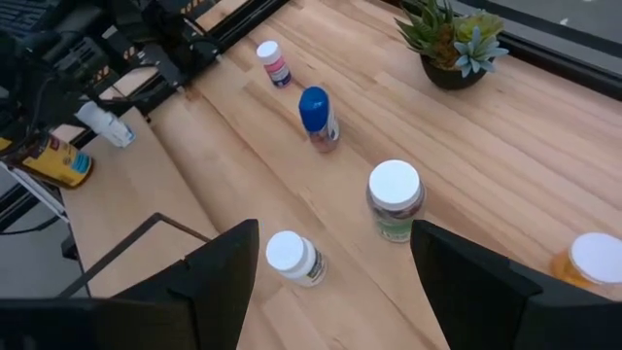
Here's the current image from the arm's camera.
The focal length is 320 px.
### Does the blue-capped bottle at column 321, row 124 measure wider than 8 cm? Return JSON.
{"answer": false}

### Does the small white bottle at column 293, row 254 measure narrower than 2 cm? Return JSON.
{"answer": false}

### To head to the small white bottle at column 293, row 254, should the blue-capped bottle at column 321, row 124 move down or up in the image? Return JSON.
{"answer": "down"}

